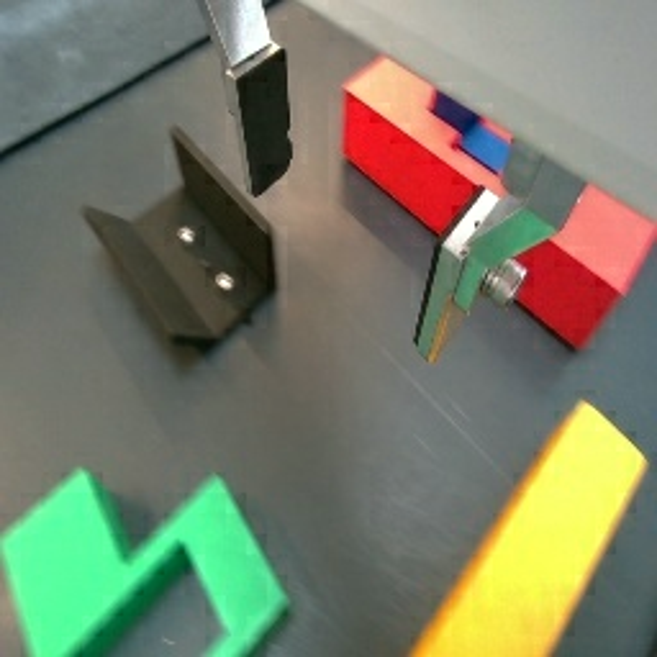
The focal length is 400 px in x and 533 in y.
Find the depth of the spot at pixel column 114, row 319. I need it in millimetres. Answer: Somewhere near 297 millimetres.
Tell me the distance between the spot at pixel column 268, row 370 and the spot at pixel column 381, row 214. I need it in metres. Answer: Just about 0.146 metres.
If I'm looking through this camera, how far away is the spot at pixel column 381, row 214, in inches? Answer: Close to 13.6 inches.
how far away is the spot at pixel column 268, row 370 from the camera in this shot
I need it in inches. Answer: Roughly 11.0 inches.
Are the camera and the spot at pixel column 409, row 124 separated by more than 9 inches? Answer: yes
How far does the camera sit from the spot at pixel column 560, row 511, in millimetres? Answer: About 202 millimetres from the camera.
